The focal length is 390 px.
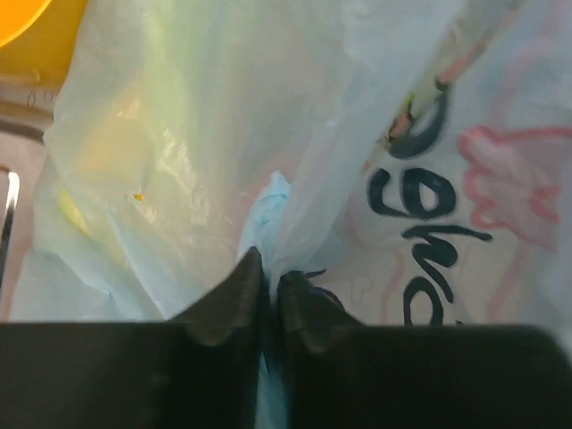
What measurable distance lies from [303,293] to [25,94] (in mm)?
241

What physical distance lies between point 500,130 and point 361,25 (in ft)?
0.285

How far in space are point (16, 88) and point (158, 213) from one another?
0.136 meters

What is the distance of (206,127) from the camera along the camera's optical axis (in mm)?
197

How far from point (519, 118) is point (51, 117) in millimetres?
272

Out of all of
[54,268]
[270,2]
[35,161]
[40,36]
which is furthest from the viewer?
[35,161]

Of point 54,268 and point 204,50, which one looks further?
point 54,268

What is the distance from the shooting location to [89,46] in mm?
178

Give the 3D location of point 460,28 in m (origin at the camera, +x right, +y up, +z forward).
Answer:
(0.085, 0.091, 0.189)

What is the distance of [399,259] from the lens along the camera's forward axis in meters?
0.205

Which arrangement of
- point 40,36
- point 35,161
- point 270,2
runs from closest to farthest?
point 40,36 → point 270,2 → point 35,161

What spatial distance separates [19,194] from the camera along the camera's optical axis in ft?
0.818

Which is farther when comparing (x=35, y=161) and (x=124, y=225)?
(x=35, y=161)

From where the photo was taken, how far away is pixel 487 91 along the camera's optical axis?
194mm

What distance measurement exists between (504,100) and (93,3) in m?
0.201

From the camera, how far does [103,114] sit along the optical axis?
192 millimetres

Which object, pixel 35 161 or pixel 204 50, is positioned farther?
pixel 35 161

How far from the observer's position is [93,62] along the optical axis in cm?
18.1

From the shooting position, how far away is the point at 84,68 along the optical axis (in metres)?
0.182

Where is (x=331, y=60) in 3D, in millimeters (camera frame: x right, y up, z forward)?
(22, 73, 185)

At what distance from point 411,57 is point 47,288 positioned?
231 millimetres

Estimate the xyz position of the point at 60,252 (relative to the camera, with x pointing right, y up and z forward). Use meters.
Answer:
(-0.128, -0.022, 0.214)

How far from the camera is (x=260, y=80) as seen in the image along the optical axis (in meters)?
0.193
